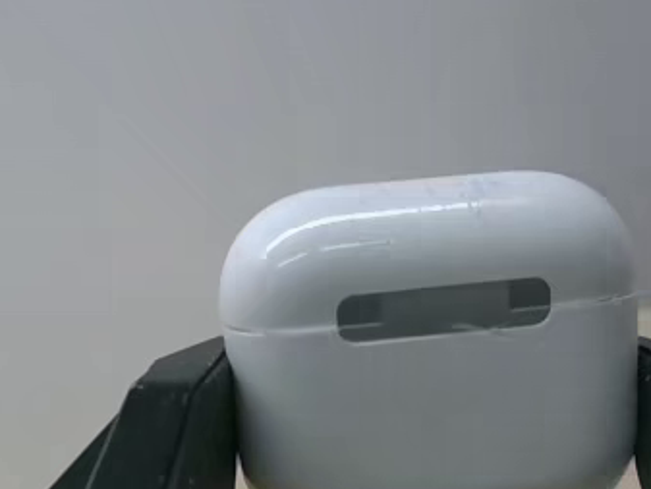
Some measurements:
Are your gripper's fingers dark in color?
Yes, they are dark
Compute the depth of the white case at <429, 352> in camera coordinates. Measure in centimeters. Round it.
Roughly 8 cm.
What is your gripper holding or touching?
A white earbud case
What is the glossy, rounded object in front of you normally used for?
Storing and charging wireless earbuds
